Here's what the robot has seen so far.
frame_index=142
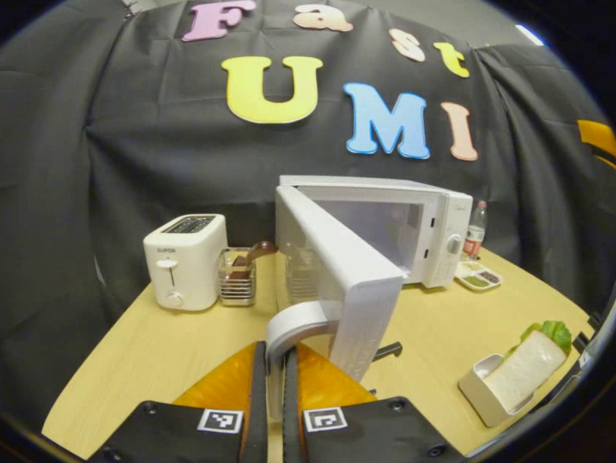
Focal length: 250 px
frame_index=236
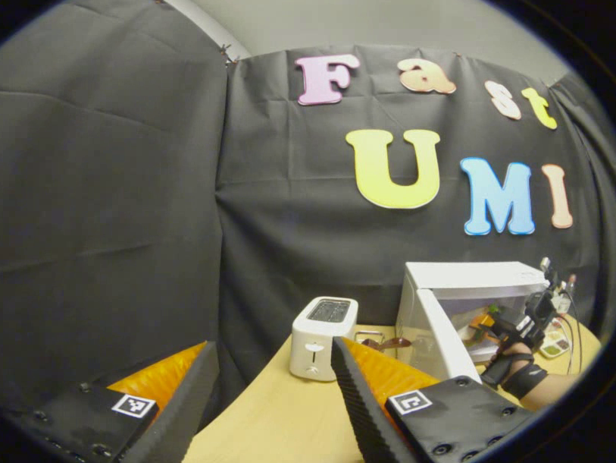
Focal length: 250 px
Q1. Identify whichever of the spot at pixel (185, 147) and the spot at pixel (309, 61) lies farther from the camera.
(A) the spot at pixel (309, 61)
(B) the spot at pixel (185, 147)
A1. A

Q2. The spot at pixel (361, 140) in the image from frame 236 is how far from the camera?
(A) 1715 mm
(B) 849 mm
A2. B

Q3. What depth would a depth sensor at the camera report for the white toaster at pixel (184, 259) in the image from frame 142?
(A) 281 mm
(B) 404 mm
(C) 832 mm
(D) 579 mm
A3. B

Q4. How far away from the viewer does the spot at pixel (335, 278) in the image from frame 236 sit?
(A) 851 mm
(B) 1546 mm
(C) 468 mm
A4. A

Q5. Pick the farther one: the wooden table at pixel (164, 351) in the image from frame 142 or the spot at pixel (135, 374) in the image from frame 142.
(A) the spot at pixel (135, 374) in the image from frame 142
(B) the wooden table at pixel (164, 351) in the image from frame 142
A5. B

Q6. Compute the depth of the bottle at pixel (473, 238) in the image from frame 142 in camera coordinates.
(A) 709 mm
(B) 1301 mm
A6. A

